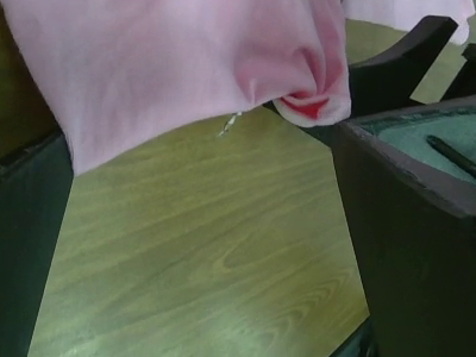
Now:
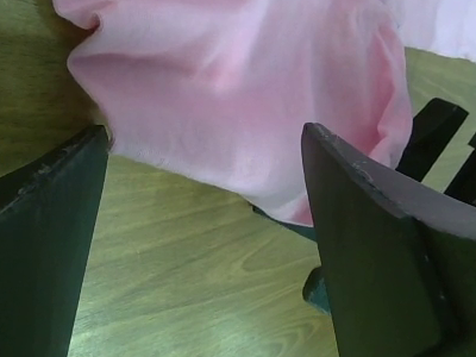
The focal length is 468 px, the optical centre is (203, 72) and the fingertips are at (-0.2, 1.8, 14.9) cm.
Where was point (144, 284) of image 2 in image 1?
[126, 294]
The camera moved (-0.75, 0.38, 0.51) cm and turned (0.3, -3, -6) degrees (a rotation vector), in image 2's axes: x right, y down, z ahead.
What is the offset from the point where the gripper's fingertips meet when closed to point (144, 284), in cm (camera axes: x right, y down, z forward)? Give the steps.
Same point in image 1: (126, 294)
Lens distortion: small
Without the rotation = (126, 294) rotated by (-0.3, 3, 6) degrees = (128, 287)
Shift in x = 128 - 144 = -16 px
Pixels from centre = 128 - 203 = -75 px
Depth = (focal length · move right - pixels from centre · move ahead) / shift = (468 · (-0.75) - (-75) · 0.51) / (-16) = (-351 - (-38.25)) / (-16) = -312.75 / (-16) = 19.5 cm
Right of the camera = (x - centre x) · depth / focal length = (144 - 203) · 19.5 / 468 = -2.5 cm
Down from the camera = (y - centre y) · depth / focal length = (284 - 72) · 19.5 / 468 = 8.8 cm
Offset = (right, down, depth) - fingertips = (-2.5, 8.8, 19.5) - (-0.2, 1.8, 14.9) = (-2.3, 7.0, 4.6) cm
Would the fingertips close on that exact spot? no
